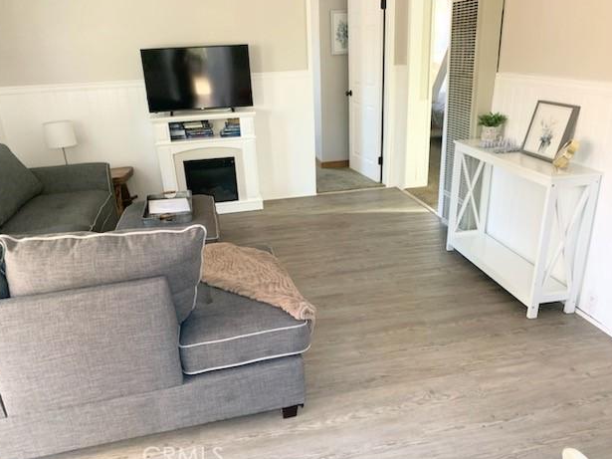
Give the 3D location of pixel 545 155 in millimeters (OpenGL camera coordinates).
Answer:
(1396, 429, -2710)

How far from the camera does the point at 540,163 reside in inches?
105

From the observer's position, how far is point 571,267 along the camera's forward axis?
8.67 feet

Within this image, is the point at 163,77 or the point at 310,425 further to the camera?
the point at 163,77

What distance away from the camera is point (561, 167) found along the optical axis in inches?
97.7

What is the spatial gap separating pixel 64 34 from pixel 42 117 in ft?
2.60

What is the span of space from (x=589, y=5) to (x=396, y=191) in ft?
9.08

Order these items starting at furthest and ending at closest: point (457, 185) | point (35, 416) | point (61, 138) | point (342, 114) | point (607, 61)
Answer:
point (342, 114) → point (61, 138) → point (457, 185) → point (607, 61) → point (35, 416)

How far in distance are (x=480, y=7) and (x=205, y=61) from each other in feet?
7.73

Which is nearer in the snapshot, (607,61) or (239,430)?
(239,430)

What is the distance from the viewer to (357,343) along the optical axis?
98.3 inches

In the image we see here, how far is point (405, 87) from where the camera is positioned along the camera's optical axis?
4760 millimetres

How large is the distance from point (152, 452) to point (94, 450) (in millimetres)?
238

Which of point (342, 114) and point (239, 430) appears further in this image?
point (342, 114)

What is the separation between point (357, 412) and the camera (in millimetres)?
2014

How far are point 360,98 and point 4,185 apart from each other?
149 inches

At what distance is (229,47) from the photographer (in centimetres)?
422

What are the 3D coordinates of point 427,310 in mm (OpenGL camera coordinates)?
(729, -484, -2788)

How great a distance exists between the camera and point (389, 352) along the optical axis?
2407 mm

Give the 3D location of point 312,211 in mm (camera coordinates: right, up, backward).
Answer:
(68, 175, -4544)

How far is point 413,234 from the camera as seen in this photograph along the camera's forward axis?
391 cm

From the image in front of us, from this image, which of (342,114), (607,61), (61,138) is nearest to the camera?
(607,61)

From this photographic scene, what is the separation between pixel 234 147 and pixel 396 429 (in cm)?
323
